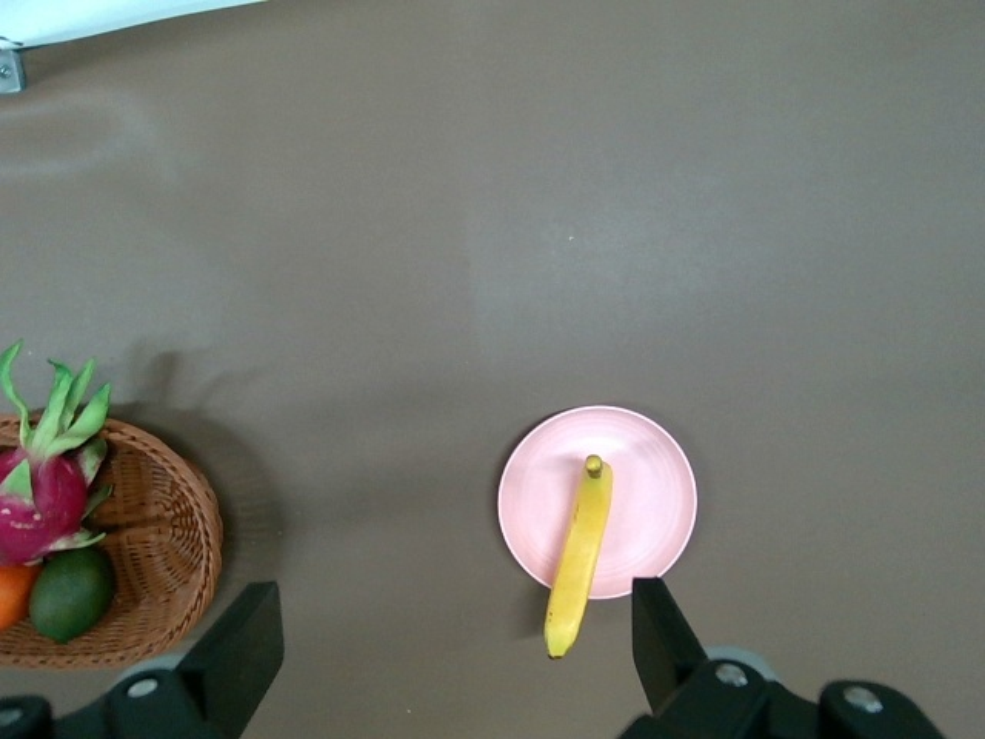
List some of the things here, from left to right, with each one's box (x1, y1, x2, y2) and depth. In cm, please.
1. brown wicker basket: [0, 419, 222, 670], 59.5 cm
2. dragon fruit: [0, 342, 111, 565], 50.6 cm
3. green avocado: [29, 548, 115, 644], 54.2 cm
4. pink plate: [499, 406, 697, 599], 60.8 cm
5. yellow banana: [545, 454, 613, 659], 55.7 cm

